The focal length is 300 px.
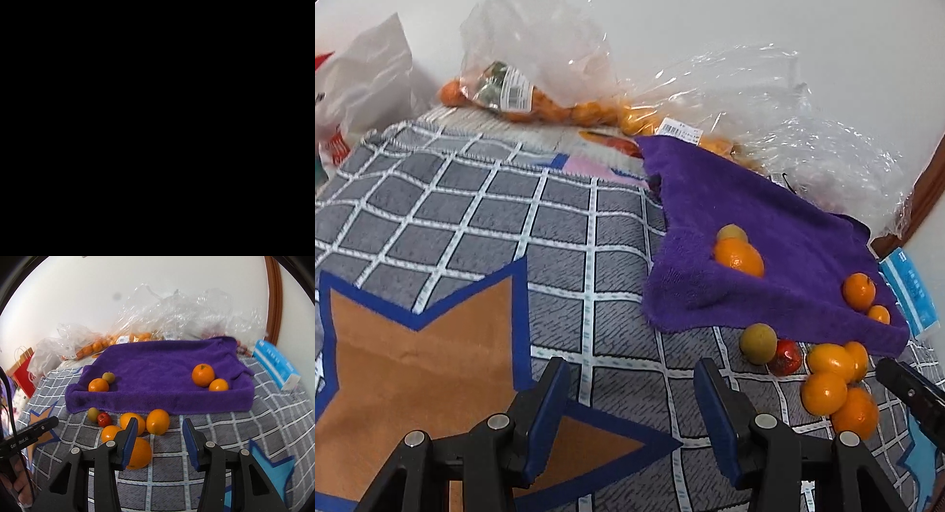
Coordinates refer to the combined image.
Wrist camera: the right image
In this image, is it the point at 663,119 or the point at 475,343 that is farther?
the point at 663,119

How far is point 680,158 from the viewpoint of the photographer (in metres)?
0.285

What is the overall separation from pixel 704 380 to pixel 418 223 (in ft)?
0.601

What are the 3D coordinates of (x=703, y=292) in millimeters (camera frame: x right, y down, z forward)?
(40, 19, 156)

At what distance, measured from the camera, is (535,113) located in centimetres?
29.7

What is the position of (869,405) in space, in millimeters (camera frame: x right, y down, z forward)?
(163, 95, 132)

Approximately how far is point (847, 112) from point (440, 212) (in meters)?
0.633

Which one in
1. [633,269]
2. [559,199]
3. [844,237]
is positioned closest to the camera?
[633,269]

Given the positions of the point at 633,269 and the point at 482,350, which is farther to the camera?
the point at 633,269

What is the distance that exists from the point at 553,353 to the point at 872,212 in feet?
2.042

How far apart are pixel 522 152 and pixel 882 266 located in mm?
576

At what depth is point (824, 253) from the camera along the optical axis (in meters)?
0.326

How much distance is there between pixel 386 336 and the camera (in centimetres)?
9.6

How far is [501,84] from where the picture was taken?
10.14 inches

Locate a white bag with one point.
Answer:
[362, 78]

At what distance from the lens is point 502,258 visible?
158mm

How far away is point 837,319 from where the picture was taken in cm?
18.7

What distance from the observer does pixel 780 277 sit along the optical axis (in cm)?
24.2
